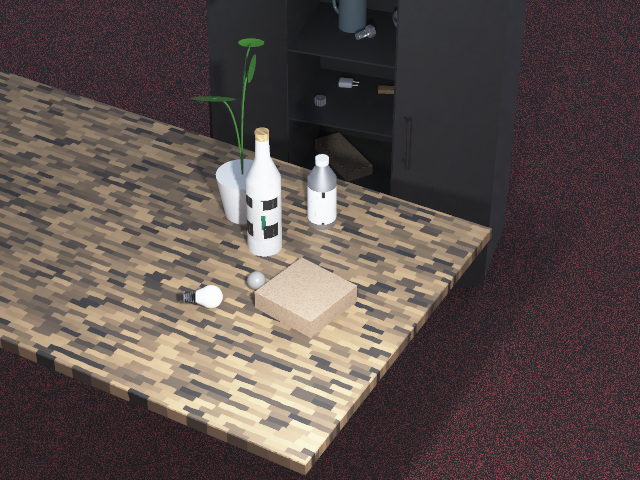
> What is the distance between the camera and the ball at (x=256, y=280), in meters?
3.03
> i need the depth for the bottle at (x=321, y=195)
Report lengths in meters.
3.17
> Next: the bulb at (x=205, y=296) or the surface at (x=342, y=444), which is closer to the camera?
bulb at (x=205, y=296)
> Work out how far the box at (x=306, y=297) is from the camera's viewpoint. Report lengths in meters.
2.96
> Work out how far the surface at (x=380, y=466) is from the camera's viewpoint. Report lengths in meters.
3.63
